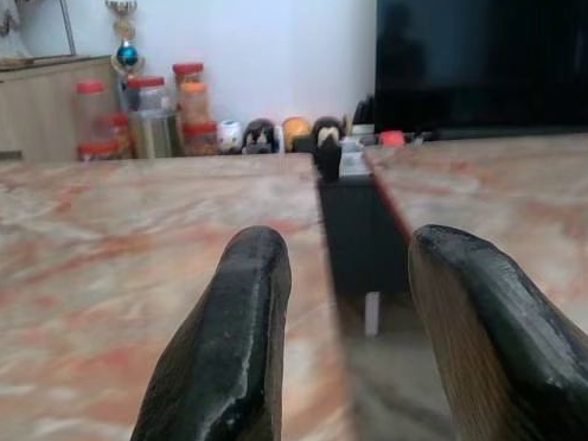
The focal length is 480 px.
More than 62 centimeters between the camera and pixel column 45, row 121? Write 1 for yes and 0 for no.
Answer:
1
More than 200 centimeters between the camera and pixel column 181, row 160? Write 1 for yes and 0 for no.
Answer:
0
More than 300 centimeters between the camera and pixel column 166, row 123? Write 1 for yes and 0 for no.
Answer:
0
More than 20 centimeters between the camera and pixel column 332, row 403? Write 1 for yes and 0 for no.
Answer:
1
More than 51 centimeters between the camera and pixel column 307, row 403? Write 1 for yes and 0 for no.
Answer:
0
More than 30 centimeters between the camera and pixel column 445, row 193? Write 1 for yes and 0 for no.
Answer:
1
